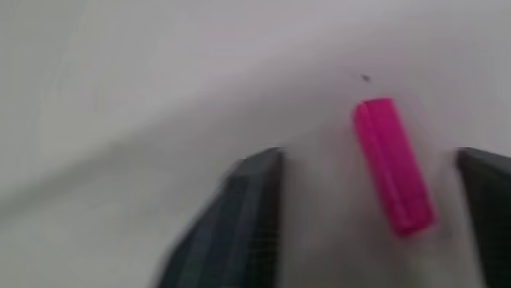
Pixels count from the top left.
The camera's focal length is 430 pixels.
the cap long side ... 1.3 inches
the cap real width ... 0.4 inches
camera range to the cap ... 3.8 inches
